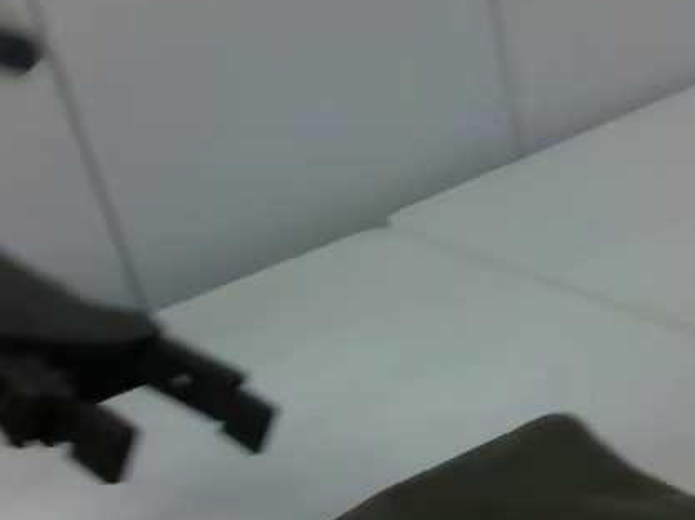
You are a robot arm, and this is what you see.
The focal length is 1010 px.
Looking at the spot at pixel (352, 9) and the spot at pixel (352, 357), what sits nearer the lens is the spot at pixel (352, 357).
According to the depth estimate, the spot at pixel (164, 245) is 79cm from the camera.
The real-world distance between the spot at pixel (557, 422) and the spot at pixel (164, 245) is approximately 40cm.
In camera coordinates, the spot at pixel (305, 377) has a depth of 62cm.
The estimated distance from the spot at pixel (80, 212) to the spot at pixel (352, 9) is 27cm.
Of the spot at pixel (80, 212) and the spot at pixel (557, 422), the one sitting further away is the spot at pixel (80, 212).
